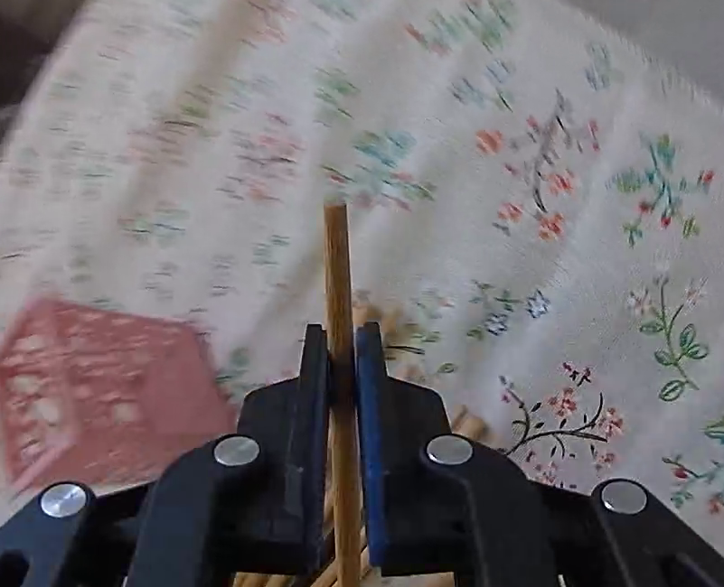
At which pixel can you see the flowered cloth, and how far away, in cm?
[670, 243], 18.5 cm

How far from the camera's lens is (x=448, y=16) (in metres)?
0.242

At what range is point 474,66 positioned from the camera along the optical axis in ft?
0.764

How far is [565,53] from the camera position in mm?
212

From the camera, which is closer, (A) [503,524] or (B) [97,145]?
(A) [503,524]

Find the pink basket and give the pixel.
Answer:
(100,387)

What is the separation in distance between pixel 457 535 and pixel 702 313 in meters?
0.155

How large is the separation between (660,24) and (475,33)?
0.325 metres

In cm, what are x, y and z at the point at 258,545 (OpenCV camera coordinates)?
(-1.4, 3.5, 7.1)

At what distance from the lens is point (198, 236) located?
309 millimetres

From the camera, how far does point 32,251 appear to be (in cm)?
39.8

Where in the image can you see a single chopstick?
[337,270]

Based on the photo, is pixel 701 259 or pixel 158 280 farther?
pixel 158 280

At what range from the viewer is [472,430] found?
0.710 ft

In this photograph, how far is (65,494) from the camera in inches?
2.73

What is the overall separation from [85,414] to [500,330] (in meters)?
0.169

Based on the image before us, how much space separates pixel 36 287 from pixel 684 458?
43.4cm

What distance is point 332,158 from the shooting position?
266 mm

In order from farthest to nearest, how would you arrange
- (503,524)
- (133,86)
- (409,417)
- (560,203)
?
(133,86) > (560,203) > (409,417) > (503,524)

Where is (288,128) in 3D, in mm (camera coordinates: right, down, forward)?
(-39, -86, 283)
